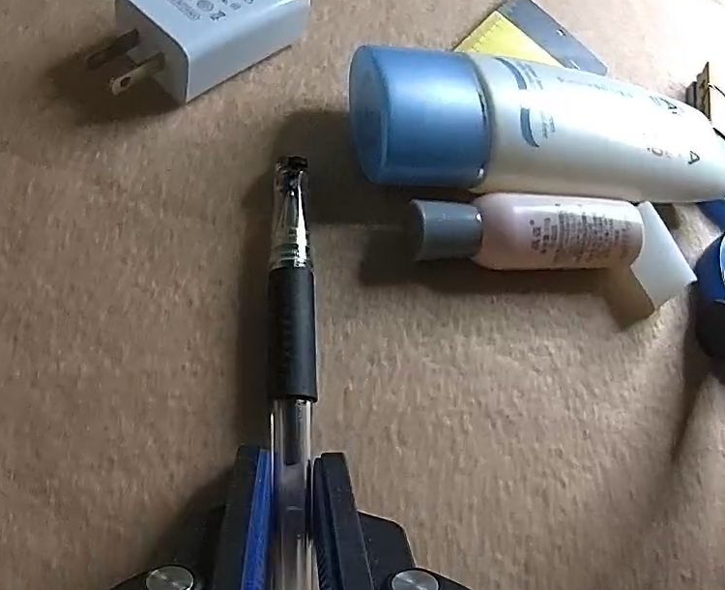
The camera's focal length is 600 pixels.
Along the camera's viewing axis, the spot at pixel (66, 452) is 11.6 cm out.
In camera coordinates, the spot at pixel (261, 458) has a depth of 11.2 cm.
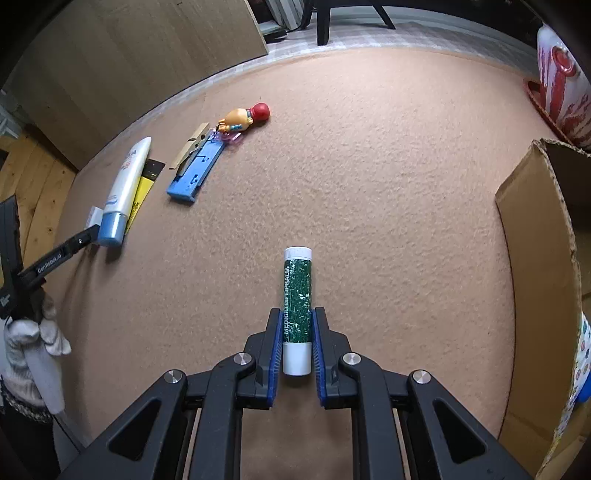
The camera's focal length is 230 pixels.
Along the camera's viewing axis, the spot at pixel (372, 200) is 13.8 cm out.
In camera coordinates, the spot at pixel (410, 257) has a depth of 12.3 cm.
